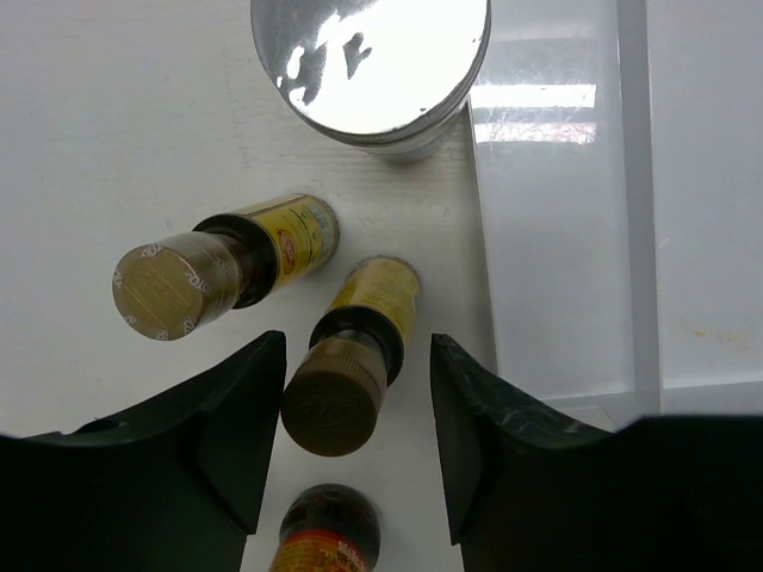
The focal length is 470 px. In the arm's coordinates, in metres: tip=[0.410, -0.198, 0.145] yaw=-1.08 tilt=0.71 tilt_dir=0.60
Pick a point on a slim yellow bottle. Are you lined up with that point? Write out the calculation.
Slim yellow bottle: at (358, 328)
Where the gripper would land if it went straight down: (355, 343)
Error right in the image ~ 0.000 m
Error up in the image ~ 0.001 m
Image right, in the arm's axes = (cos(yaw), sin(yaw)) = (cos(-1.08), sin(-1.08)) = (0.471, -0.882)
Image up, in the arm's axes = (-sin(yaw), cos(yaw)) = (0.882, 0.471)
Move = error right * image right + error up * image up = 0.000 * (0.471, -0.882) + 0.001 * (0.882, 0.471) = (0.001, 0.000) m
New position = tip + move = (0.410, -0.198) + (0.001, 0.000) = (0.411, -0.198) m
Distance to move = sqrt(0.001**2 + 0.000**2) = 0.001 m
Lined up (within 0.02 m)? 0.001 < 0.02, so yes
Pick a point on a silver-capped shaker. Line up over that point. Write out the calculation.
Silver-capped shaker: at (370, 60)
Where the gripper would land if it went straight down: (355, 343)
Error right in the image ~ 0.007 m
Error up in the image ~ 0.077 m
Image right, in the arm's axes = (cos(yaw), sin(yaw)) = (cos(-1.08), sin(-1.08)) = (0.471, -0.882)
Image up, in the arm's axes = (-sin(yaw), cos(yaw)) = (0.882, 0.471)
Move = error right * image right + error up * image up = 0.007 * (0.471, -0.882) + 0.077 * (0.882, 0.471) = (0.071, 0.030) m
New position = tip + move = (0.410, -0.198) + (0.071, 0.030) = (0.481, -0.168) m
Distance to move = sqrt(0.071**2 + 0.030**2) = 0.077 m
Already lined up (within 0.02 m)? 0.077 >= 0.02, so no
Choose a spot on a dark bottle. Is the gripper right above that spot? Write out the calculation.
Dark bottle: at (328, 536)
Where the gripper would land if it went straight down: (355, 343)
Error right in the image ~ -0.029 m
Error up in the image ~ -0.146 m
Image right, in the arm's axes = (cos(yaw), sin(yaw)) = (cos(-1.08), sin(-1.08)) = (0.471, -0.882)
Image up, in the arm's axes = (-sin(yaw), cos(yaw)) = (0.882, 0.471)
Move = error right * image right + error up * image up = -0.029 * (0.471, -0.882) + (-0.146) * (0.882, 0.471) = (-0.142, -0.043) m
New position = tip + move = (0.410, -0.198) + (-0.142, -0.043) = (0.268, -0.241) m
Distance to move = sqrt((-0.142)**2 + (-0.043)**2) = 0.148 m
Lined up (within 0.02 m)? 0.148 >= 0.02, so no
